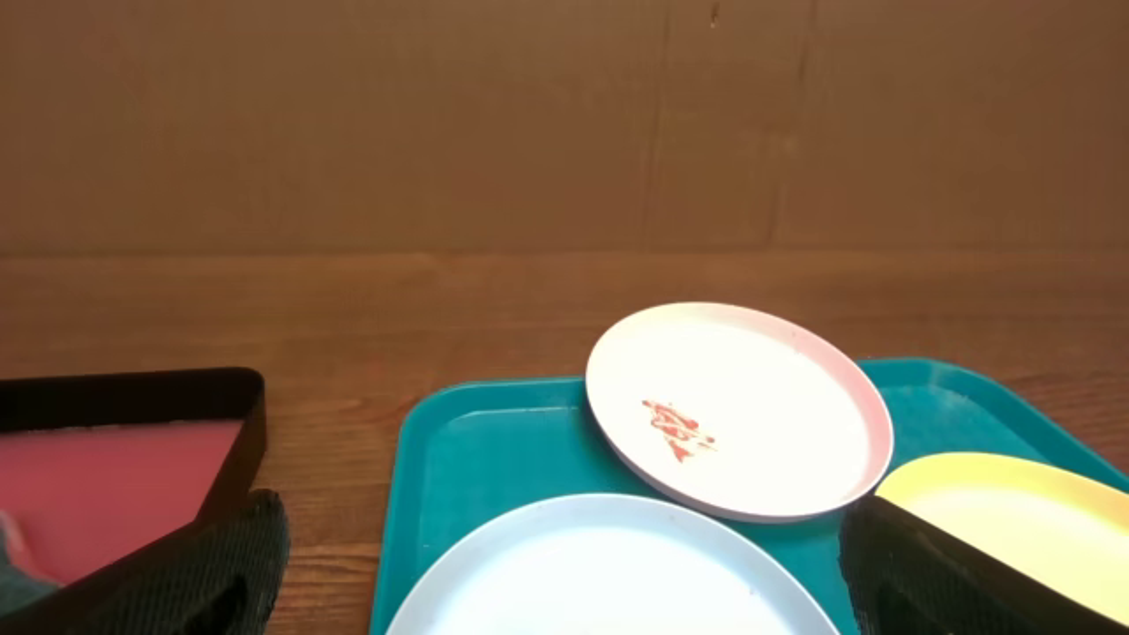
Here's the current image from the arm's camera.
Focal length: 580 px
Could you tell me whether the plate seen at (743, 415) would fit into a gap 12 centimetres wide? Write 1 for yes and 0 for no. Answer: 0
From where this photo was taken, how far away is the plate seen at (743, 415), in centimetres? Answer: About 37.2 centimetres from the camera.
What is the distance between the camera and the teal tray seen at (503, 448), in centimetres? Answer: 34.7 centimetres or so.
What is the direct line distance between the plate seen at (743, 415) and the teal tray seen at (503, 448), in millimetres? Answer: Approximately 156 millimetres.
